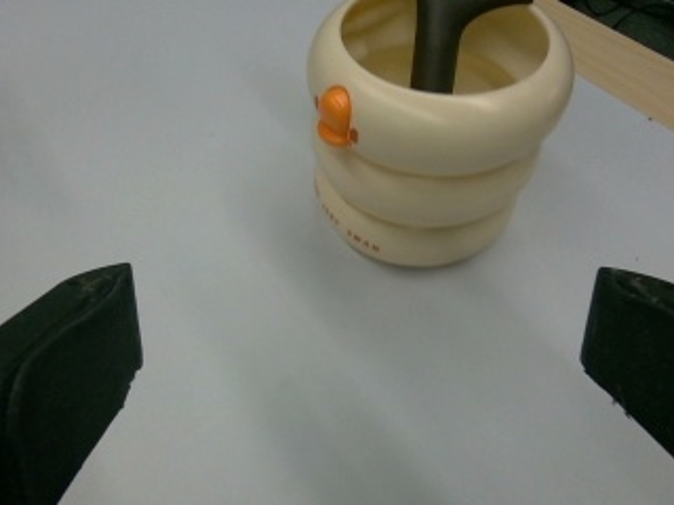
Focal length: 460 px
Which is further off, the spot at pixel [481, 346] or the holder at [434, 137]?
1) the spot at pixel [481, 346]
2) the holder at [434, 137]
1
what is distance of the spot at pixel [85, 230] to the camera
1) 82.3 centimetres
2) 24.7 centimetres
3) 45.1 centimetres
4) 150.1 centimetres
2
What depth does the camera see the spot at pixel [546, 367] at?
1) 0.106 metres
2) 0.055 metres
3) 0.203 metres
3
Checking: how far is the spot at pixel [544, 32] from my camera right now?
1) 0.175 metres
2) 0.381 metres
1
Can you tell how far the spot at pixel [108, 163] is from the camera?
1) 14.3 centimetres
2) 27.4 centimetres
2
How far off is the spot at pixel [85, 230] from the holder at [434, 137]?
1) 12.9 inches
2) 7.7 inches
2
